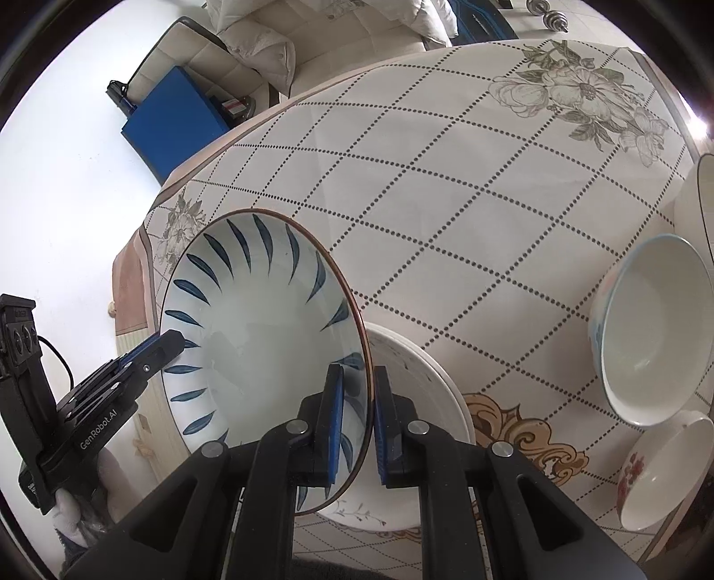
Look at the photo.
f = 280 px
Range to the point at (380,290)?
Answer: 22.1 centimetres or so.
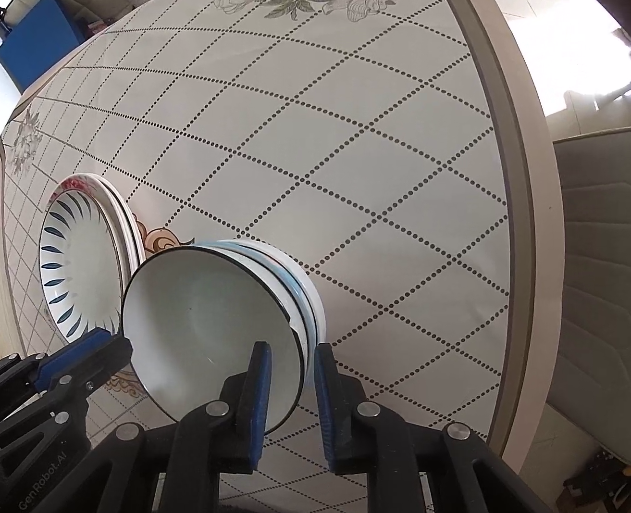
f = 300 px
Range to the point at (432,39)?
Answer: 18.0 centimetres or so.
